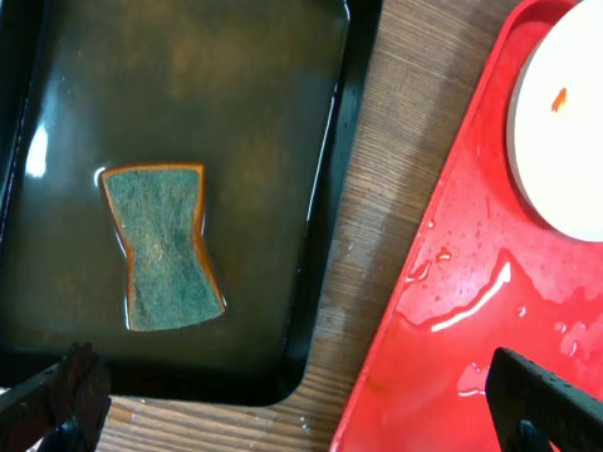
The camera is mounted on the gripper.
Question: Can you estimate how far the surface at x=91, y=193 is from the surface at x=118, y=401? Tell me briefly.
Answer: Somewhere around 5.1 inches.

Question: Can you estimate how far the surface at x=542, y=273 is from the surface at x=382, y=308? Tell me briefly.
Answer: Somewhere around 5.6 inches.

Question: Can you estimate how far the surface at x=299, y=58 is from the surface at x=440, y=315? Tell me briefly.
Answer: Somewhere around 8.3 inches.

Question: How far does the camera sit from the surface at x=542, y=273? Tell me briefly.
Answer: Around 13.0 inches.

Question: If I'm looking through this camera, how far away is the surface at x=382, y=308? Tell me briefly.
Answer: 11.7 inches.

